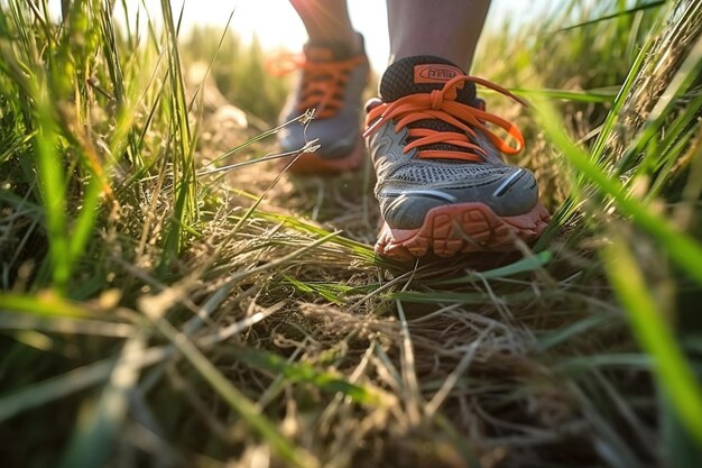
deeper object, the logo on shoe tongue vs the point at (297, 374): logo on shoe tongue
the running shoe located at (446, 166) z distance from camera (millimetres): 562
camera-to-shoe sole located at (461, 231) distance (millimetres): 505
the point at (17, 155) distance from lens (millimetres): 518
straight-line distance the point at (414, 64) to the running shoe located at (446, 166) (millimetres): 80
